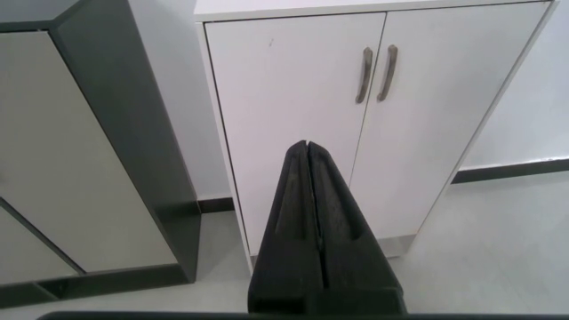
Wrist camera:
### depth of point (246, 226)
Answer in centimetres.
70.7

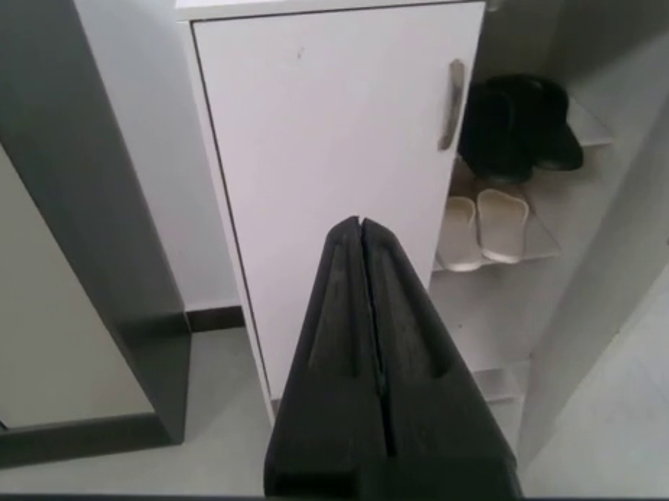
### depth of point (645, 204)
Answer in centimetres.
55.1

